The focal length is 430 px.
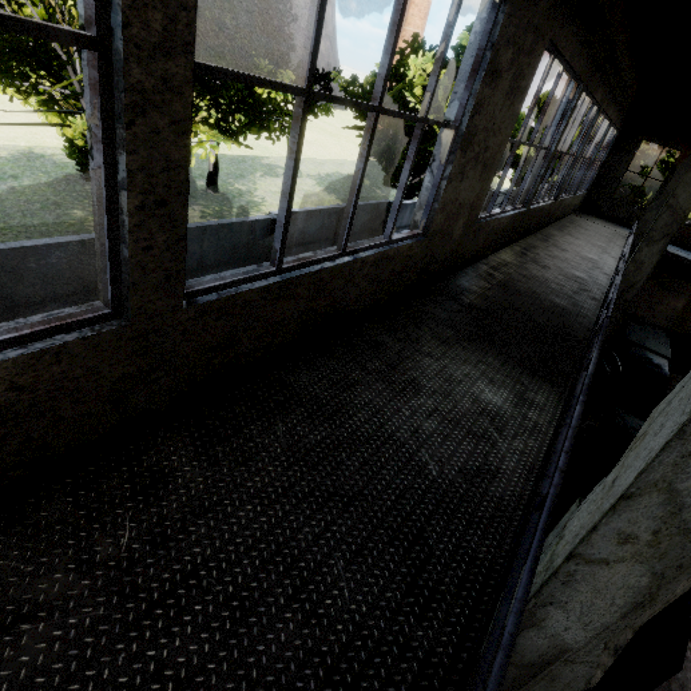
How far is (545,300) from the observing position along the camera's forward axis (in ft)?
25.1

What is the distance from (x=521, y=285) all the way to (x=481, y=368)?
3816 mm

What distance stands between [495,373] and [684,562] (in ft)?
11.3

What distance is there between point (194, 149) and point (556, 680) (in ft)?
45.7

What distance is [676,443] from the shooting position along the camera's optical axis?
145 centimetres

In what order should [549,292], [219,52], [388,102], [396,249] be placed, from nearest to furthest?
[396,249] → [549,292] → [219,52] → [388,102]

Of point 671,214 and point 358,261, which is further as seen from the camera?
point 671,214

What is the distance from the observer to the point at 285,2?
1988 cm

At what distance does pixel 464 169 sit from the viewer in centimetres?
555

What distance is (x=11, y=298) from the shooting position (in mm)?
6510

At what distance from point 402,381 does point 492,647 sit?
2627 mm

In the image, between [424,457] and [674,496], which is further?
[424,457]

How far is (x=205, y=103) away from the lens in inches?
501

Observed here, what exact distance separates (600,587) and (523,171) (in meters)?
40.7

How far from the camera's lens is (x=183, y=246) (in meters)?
2.58

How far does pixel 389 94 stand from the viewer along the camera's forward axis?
17708mm

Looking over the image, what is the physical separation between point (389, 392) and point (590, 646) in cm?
251

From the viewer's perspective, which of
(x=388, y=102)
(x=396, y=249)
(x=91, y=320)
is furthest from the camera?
(x=388, y=102)

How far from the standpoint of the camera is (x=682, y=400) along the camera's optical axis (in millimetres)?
1556

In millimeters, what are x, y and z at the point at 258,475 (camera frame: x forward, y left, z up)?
(2972, 586, -894)

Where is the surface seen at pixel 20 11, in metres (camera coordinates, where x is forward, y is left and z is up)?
(11.59, 8.16, 8.45)

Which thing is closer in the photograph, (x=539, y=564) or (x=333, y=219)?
(x=539, y=564)

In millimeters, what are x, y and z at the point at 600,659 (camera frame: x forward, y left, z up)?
(1919, -1214, -1488)
